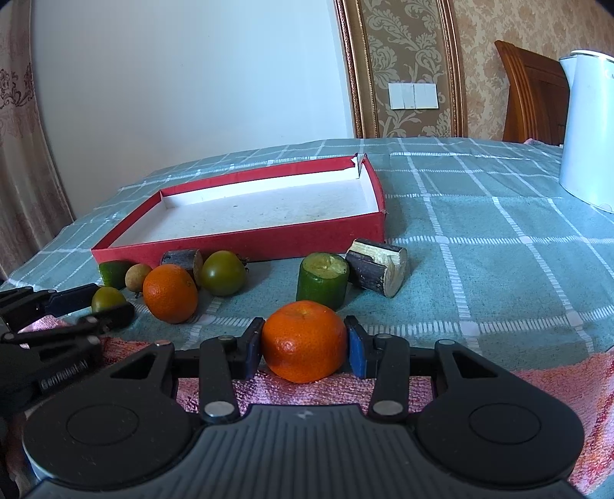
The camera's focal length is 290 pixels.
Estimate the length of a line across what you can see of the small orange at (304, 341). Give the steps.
Actual size ≈ 3.8 cm
Endpoints: (304, 300), (304, 383)
Size in the image = 383 - 300 = 83 px
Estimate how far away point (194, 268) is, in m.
0.21
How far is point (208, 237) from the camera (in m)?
0.23
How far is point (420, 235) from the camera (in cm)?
24.9
